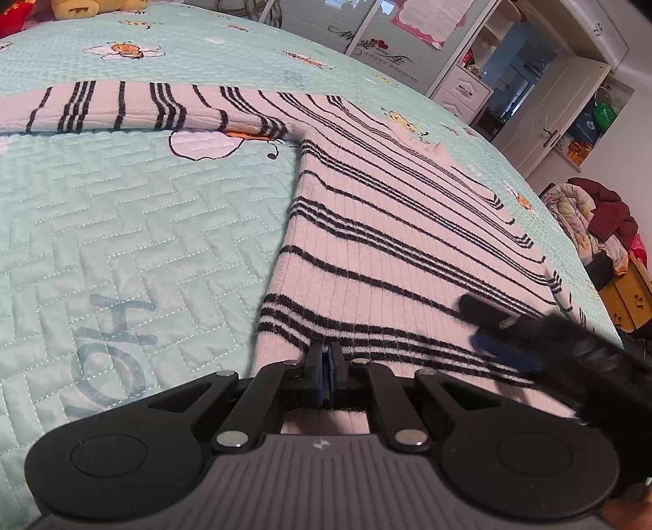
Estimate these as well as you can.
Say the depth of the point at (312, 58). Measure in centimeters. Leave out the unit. 71
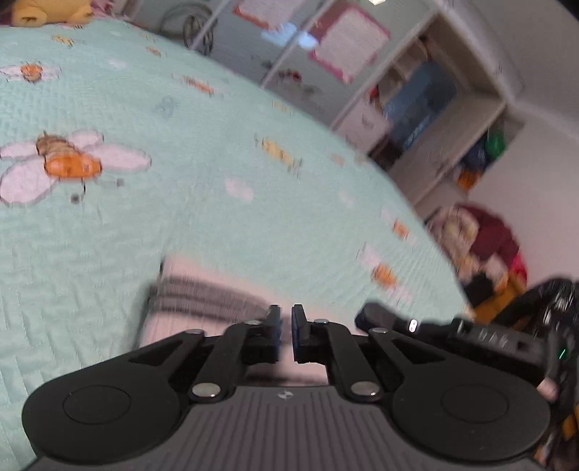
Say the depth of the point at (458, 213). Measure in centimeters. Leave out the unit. 146
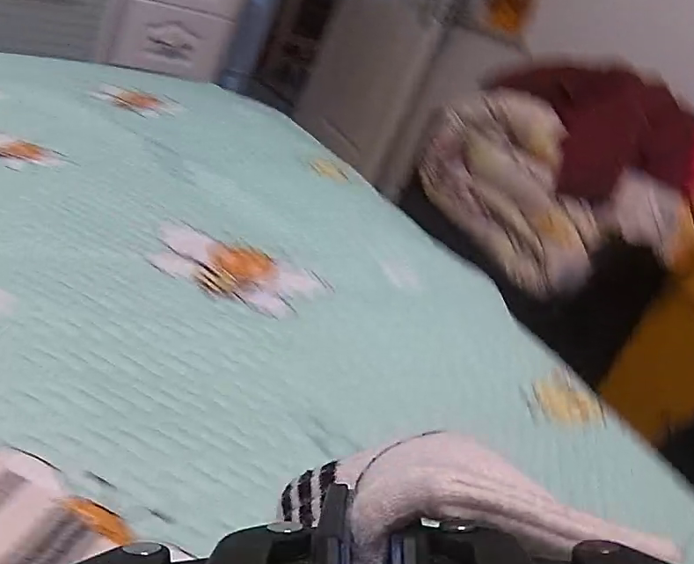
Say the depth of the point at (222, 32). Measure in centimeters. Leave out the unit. 208
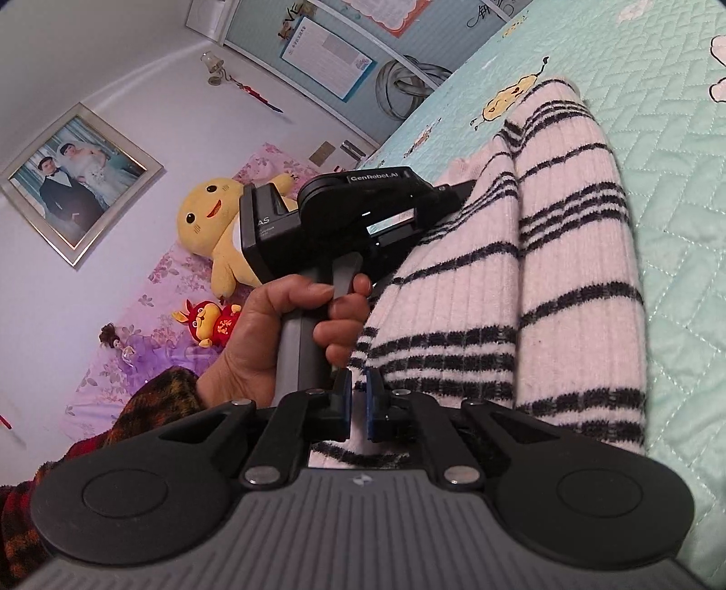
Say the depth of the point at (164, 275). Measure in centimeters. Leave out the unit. 129
